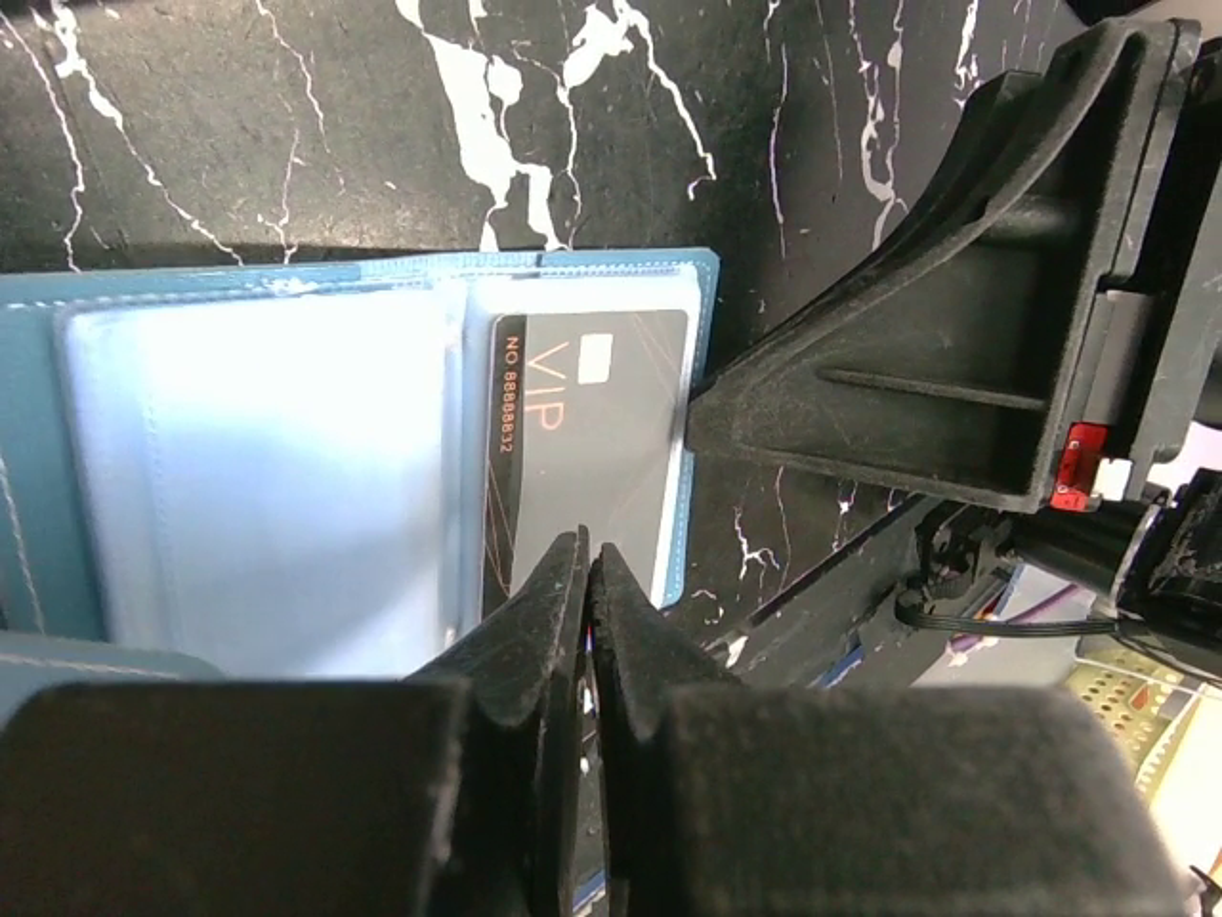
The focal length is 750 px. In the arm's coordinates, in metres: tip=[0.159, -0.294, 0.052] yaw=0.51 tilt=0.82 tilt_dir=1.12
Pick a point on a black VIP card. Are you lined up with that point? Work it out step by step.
Black VIP card: pixel (587, 402)
Going straight down, the gripper lands at: (524, 518)
Offset right in the picture ≈ 0.017 m
Offset up in the picture ≈ 0.022 m
Picture right, in the arm's axes = (cos(yaw), sin(yaw)) = (cos(0.51), sin(0.51)) = (0.873, 0.488)
Picture up, in the arm's axes = (-sin(yaw), cos(yaw)) = (-0.488, 0.873)
Move = offset right · picture right + offset up · picture up = 0.017 · (0.873, 0.488) + 0.022 · (-0.488, 0.873) = (0.004, 0.028) m
Target = tip + move = (0.159, -0.294) + (0.004, 0.028) = (0.163, -0.266) m
Distance to move = √(0.004² + 0.028²) = 0.028 m
Lined up (within 0.02 m)? 0.028 ≥ 0.02, so no
